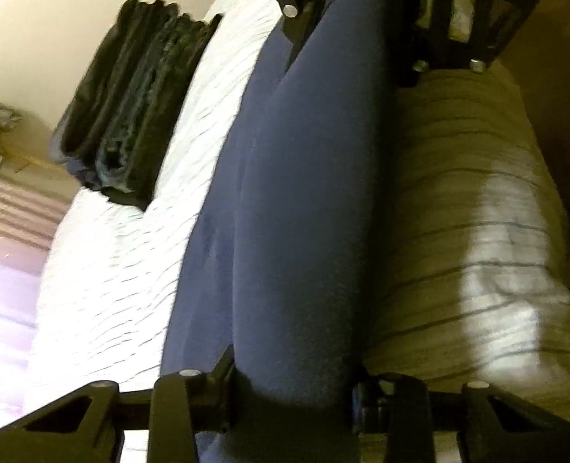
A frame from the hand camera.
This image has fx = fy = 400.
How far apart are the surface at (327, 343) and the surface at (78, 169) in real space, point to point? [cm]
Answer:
Approximately 58.2 cm.
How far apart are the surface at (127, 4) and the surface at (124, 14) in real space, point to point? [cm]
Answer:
Approximately 2.0 cm.
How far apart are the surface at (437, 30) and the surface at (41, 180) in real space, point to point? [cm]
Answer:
Approximately 219.3 cm.
